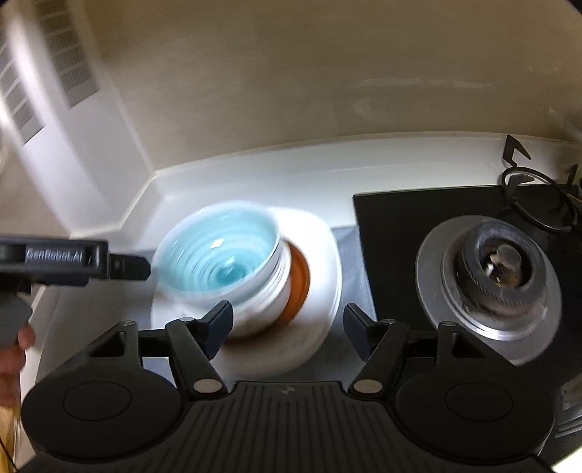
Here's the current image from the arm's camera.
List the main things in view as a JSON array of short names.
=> ["light-blue bowl", "white dishes", "orange-brown dish", "round silver object with a black knob", "black surface", "black gripper jaws", "hand", "black handle", "wall"]
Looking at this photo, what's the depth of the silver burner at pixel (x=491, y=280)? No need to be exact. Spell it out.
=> Twenty-two centimetres.
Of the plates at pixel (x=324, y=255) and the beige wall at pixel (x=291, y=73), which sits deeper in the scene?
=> The beige wall.
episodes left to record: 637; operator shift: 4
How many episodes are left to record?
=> 637 episodes
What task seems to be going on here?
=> Someone seems to be using a gripper to handle or stack dishes in a kitchen.
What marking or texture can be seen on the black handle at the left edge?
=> It has a row of small raised ridges along its top.
